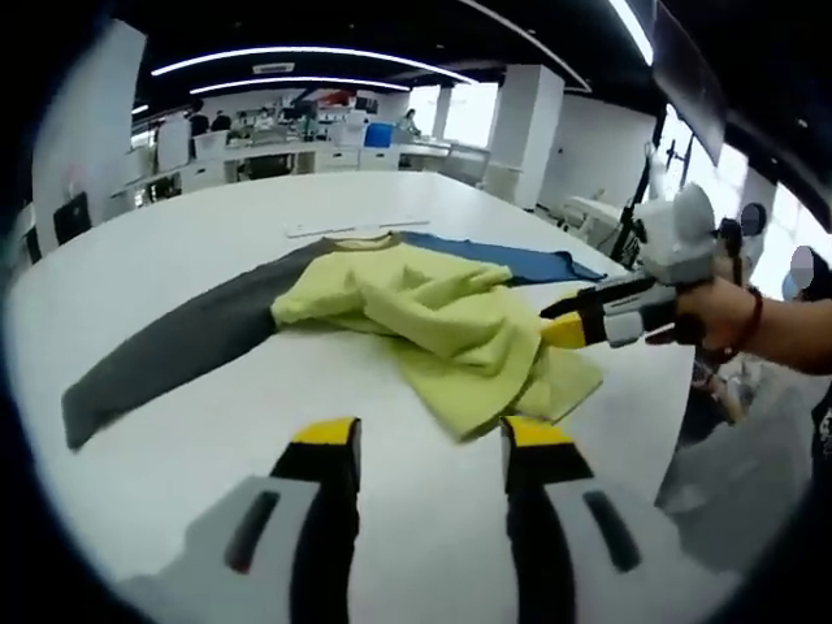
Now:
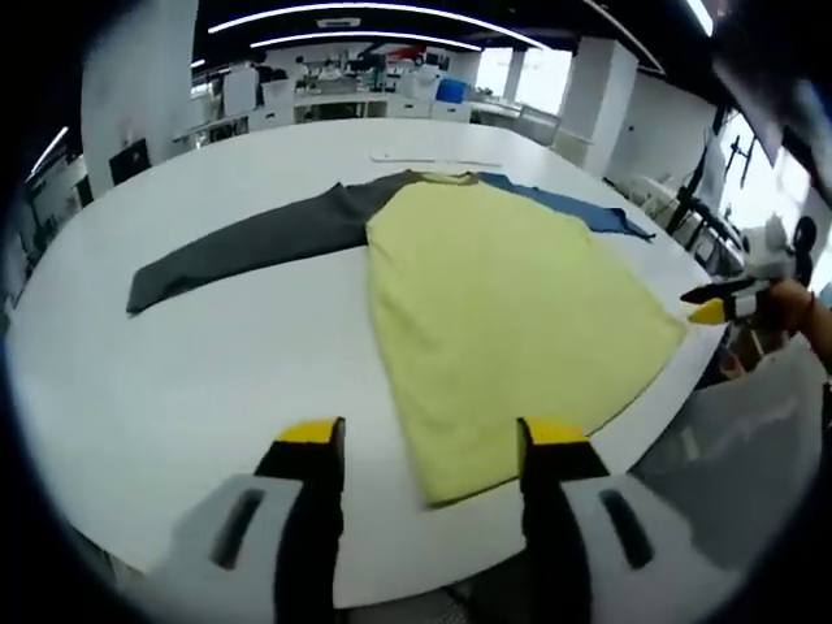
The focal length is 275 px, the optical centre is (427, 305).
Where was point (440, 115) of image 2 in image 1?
[368, 162]
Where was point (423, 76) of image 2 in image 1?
[351, 122]
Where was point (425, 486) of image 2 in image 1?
out of view
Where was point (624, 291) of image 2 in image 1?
[582, 363]
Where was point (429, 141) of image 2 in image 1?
[350, 199]
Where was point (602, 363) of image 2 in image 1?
hidden
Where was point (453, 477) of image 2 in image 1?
out of view
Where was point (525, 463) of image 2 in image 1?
on the gripper
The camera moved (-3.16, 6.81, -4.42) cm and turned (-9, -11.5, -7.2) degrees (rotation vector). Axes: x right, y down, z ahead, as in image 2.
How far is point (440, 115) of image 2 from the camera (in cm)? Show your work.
In image 1: (368, 162)
Lens distortion: too large to triangulate
Depth by eye ~ 209.5 cm
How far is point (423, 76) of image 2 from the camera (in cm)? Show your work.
In image 1: (351, 122)
Lens distortion: too large to triangulate
Depth by eye ~ 187.0 cm
